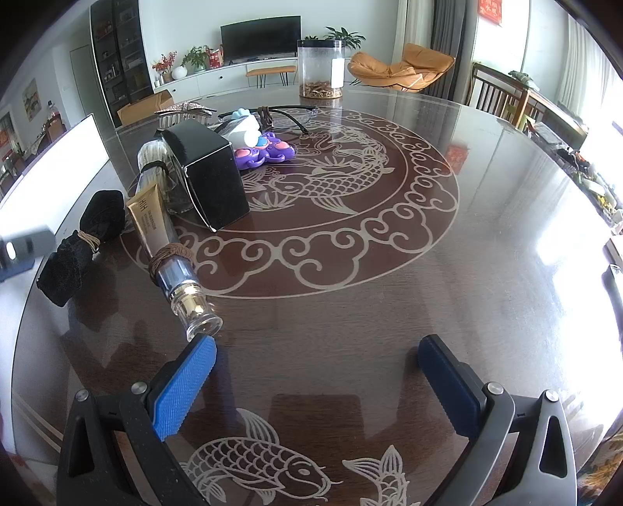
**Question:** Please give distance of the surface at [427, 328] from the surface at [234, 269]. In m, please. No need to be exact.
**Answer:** around 0.12 m

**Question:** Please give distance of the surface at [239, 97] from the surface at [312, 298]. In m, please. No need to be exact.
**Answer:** around 0.48 m

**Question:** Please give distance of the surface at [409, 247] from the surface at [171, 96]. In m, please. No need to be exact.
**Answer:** around 3.20 m

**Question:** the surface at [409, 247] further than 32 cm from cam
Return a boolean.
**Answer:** false

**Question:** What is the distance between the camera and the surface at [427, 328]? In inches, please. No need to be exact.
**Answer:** around 5 in

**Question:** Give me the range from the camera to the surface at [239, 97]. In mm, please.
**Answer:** around 394 mm

